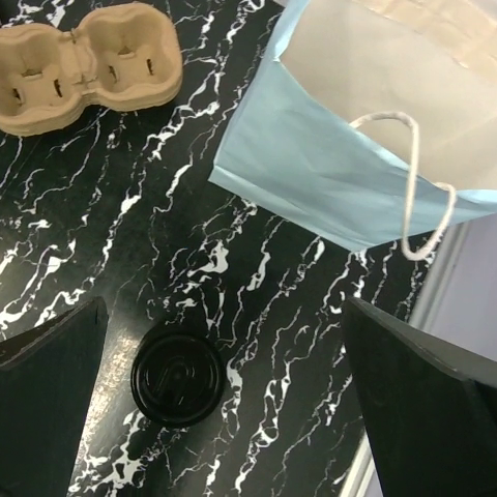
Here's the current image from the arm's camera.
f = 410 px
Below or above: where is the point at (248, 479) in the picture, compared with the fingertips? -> Below
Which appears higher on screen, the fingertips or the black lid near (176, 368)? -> The fingertips
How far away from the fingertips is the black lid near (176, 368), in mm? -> Approximately 267 millimeters
